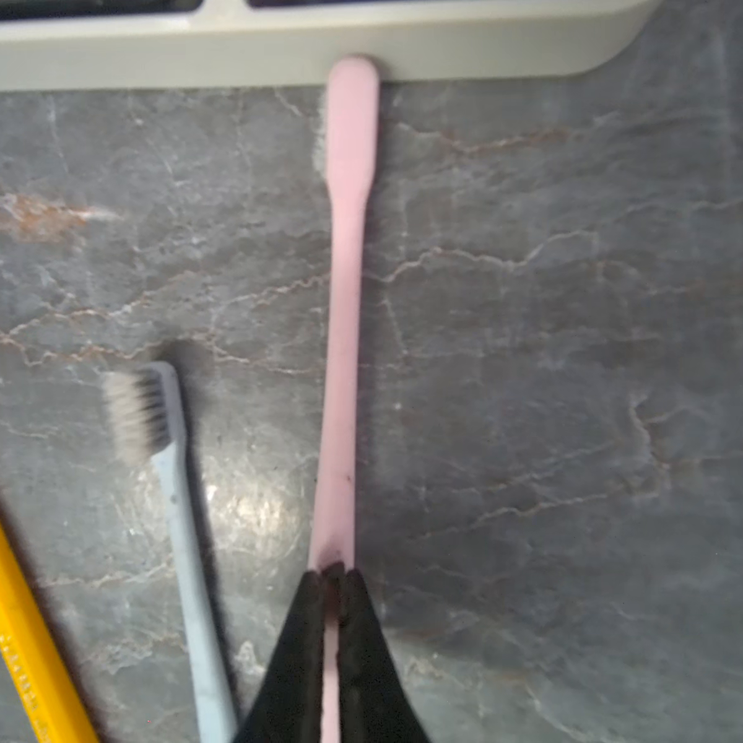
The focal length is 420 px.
fingers to the cream-white three-compartment toothbrush holder near (180, 64) forward along the tool axis	39 mm.
wrist-cam fingertip alignment to the cream-white three-compartment toothbrush holder near (180, 64)	Left by 31 mm / up by 101 mm.
